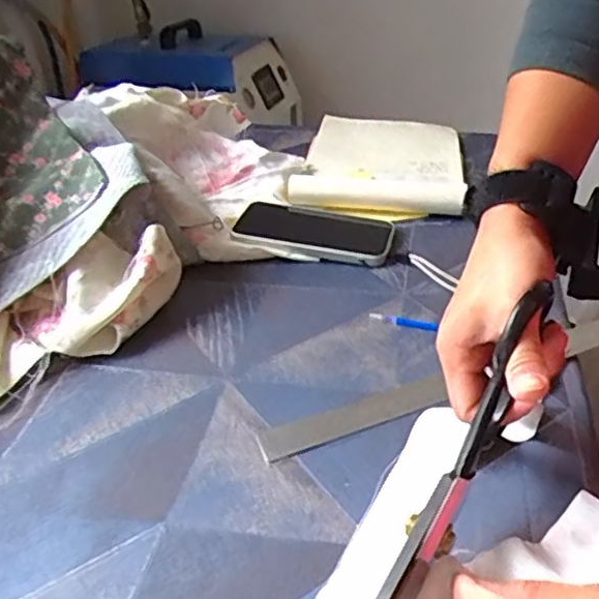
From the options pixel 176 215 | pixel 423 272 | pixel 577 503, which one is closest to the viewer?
pixel 577 503

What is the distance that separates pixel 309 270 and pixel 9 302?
9.69 inches

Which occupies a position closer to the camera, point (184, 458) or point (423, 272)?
point (184, 458)

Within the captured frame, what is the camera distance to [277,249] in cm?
62.8

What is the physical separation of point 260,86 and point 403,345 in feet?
3.07

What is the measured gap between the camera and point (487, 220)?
1.240 ft

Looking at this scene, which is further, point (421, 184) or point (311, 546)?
point (421, 184)

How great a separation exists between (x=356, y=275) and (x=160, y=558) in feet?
0.99

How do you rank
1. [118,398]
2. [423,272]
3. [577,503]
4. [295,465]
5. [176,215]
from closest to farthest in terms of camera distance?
[577,503]
[295,465]
[118,398]
[423,272]
[176,215]

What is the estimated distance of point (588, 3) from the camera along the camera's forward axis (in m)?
0.37

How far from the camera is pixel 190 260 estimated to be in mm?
623

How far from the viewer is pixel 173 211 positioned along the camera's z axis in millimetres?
657

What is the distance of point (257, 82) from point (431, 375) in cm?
97.1

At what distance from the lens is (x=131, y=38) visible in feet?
4.52

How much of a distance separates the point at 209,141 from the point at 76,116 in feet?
0.48

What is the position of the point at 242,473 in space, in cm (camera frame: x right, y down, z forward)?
(-3.4, 10.8, 42.1)

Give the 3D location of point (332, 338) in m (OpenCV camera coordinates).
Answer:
(0.028, 0.031, 0.529)

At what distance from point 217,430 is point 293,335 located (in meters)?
0.11

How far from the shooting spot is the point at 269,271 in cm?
61.4

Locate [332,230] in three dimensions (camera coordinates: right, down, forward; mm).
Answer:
(35, -71, 663)

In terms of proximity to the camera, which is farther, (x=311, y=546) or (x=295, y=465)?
(x=295, y=465)

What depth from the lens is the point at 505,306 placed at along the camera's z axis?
33.6cm

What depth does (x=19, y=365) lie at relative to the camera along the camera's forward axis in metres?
0.52
